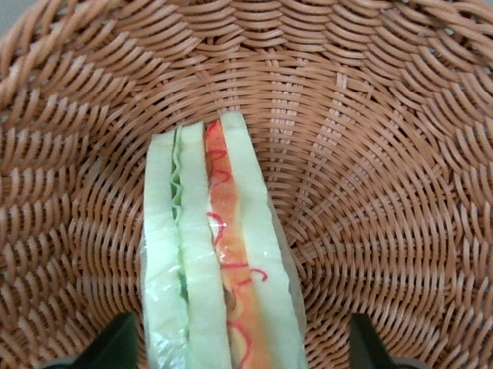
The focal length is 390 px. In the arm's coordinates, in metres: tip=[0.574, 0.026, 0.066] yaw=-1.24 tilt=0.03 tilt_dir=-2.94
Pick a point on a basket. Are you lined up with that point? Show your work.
Basket: pixel (414, 136)
Where the gripper would land: (246, 322)
Gap right in the image ~ 0.086 m
Gap up in the image ~ 0.076 m
Image right, in the arm's axes = (cos(yaw), sin(yaw)) = (cos(-1.24), sin(-1.24)) = (0.325, -0.946)
Image up, in the arm's axes = (-sin(yaw), cos(yaw)) = (0.946, 0.325)
Move = gap right * image right + gap up * image up = 0.086 * (0.325, -0.946) + 0.076 * (0.946, 0.325) = (0.100, -0.057) m
Target = tip + move = (0.574, 0.026) + (0.100, -0.057) = (0.674, -0.031) m
Length of the move = sqrt(0.100**2 + (-0.057)**2) = 0.115 m
Lined up (within 0.02 m)? 0.115 >= 0.02, so no
